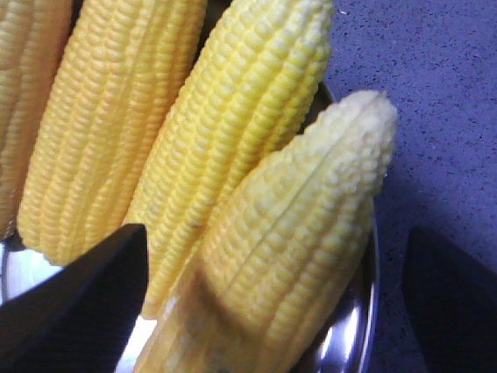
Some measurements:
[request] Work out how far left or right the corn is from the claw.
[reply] 0.2 centimetres to the right.
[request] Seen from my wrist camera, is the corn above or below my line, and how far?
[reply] 0.8 centimetres up.
